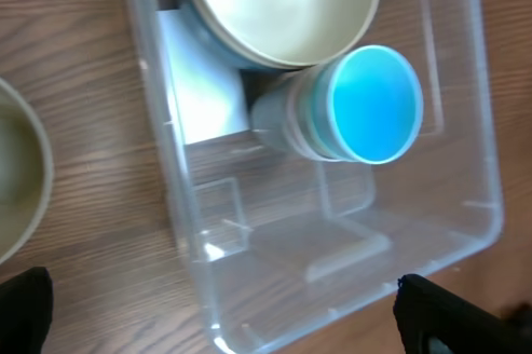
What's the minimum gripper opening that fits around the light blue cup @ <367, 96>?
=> 3.2 inches
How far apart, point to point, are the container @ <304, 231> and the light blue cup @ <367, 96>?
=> 7.6 inches
